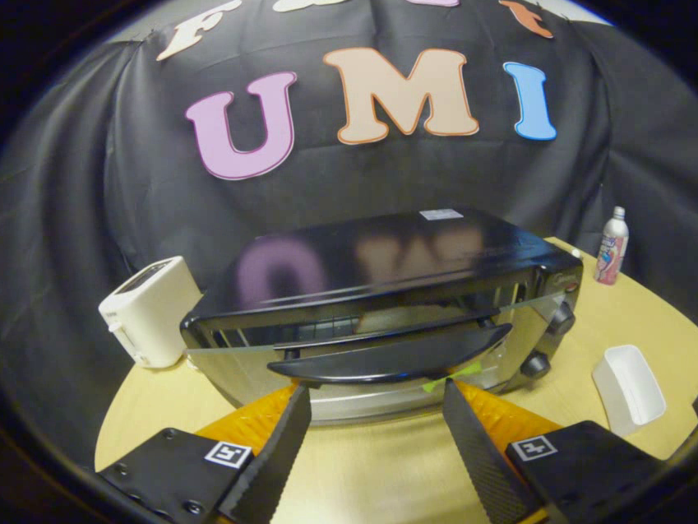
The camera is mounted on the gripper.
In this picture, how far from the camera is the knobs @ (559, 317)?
7 in
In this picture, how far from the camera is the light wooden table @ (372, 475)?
7 in
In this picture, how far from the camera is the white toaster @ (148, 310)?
13 in
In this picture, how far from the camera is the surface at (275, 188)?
23 in
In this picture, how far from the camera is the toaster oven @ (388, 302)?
6 in
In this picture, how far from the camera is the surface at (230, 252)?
25 in
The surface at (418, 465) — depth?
7 in
